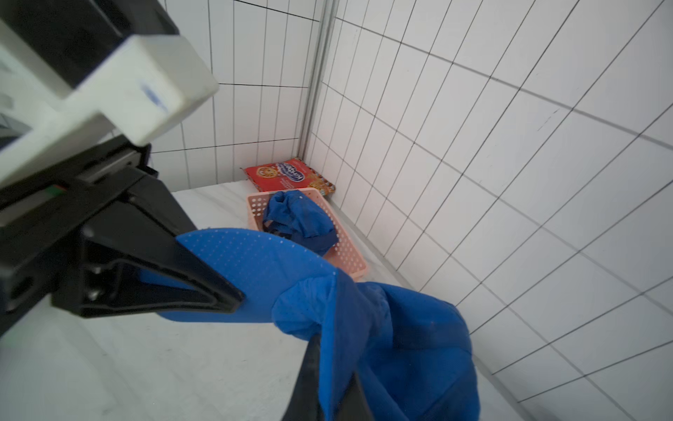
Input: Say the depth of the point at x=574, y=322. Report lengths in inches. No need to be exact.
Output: 16 inches
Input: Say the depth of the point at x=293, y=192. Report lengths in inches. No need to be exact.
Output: 24 inches
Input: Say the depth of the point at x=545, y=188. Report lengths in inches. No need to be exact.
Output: 16 inches
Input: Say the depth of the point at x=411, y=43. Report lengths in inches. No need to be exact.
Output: 20 inches
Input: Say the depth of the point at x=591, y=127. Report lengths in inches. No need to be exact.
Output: 13 inches
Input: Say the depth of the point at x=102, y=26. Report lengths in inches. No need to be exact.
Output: 3 inches
